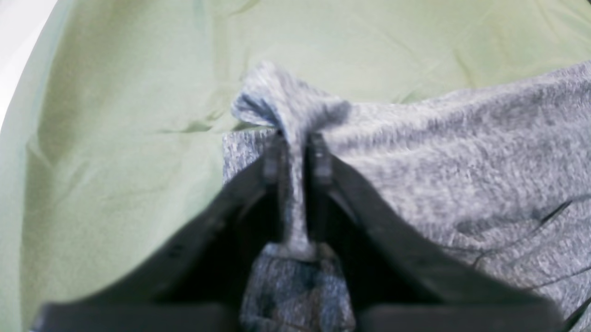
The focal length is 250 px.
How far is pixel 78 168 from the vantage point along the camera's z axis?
0.525ft

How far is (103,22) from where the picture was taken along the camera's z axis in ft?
0.660

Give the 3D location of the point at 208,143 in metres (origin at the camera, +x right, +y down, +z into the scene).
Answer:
(-0.062, -0.017, 0.169)

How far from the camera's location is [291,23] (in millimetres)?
213

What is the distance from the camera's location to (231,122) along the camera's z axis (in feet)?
0.574

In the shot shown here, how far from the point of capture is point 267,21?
0.701ft

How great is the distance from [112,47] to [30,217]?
5.32 inches

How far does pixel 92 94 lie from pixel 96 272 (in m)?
0.124

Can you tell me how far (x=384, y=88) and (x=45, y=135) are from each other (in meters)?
0.238

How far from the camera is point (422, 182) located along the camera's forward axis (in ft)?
0.484

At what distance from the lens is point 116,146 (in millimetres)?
167

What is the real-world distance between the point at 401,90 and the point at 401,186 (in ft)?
0.263

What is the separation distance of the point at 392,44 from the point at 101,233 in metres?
0.244

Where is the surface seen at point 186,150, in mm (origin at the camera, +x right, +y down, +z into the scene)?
(-76, -12, 168)

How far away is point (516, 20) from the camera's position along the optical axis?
21.3 cm

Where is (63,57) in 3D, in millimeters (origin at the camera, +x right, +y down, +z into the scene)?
(-181, -85, 188)

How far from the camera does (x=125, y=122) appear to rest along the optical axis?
173 mm

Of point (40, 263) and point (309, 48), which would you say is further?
point (309, 48)

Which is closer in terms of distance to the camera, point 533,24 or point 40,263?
point 40,263

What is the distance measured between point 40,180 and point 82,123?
0.044 meters

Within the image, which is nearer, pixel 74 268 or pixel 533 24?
pixel 74 268
